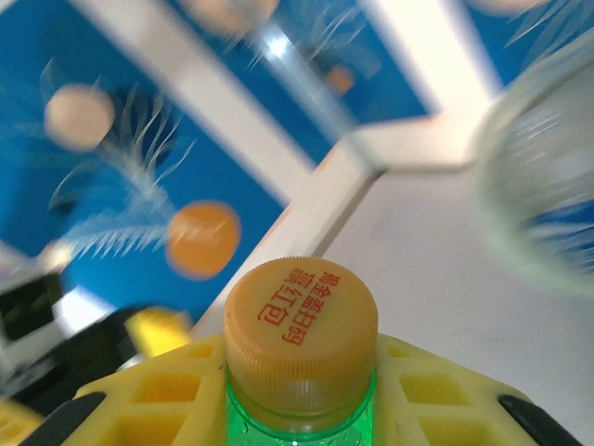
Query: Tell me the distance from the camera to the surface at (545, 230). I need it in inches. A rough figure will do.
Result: 10 inches
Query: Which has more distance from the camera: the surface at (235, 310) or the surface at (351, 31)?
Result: The surface at (351, 31)
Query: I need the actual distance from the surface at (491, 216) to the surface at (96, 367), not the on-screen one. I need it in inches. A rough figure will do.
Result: 13 inches
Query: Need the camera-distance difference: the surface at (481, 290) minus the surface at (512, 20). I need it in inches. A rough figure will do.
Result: 3 inches
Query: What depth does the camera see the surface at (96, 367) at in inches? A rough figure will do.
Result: 12 inches
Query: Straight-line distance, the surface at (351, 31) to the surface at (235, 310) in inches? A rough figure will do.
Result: 27 inches
